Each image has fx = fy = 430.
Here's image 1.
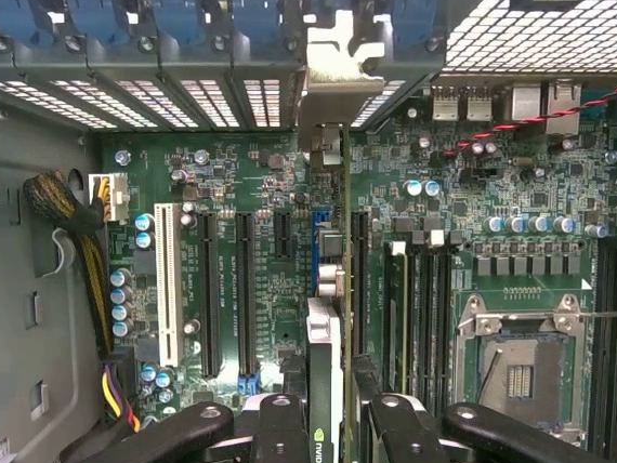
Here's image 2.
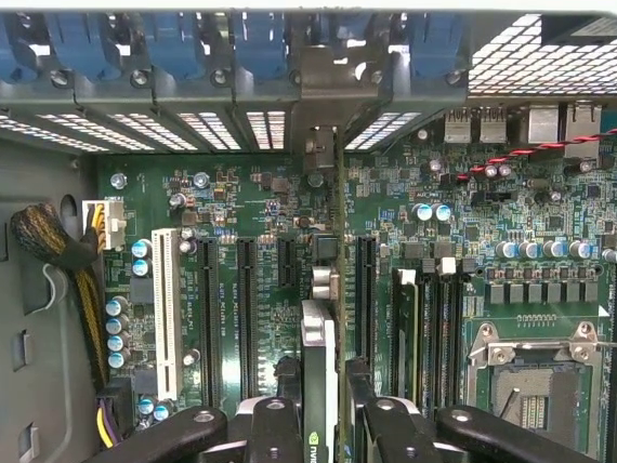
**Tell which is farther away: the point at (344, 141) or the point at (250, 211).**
point at (250, 211)

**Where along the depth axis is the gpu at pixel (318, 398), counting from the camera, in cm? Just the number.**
14.3

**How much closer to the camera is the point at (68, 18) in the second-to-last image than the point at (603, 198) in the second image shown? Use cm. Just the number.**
11.7

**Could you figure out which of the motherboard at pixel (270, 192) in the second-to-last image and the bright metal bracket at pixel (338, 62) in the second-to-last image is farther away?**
motherboard

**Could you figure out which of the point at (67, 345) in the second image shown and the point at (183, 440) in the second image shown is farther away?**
point at (67, 345) in the second image shown

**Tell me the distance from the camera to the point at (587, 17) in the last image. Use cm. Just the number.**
8.4

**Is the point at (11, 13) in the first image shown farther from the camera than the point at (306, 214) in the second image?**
no

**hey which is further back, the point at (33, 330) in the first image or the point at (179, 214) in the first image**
point at (179, 214) in the first image

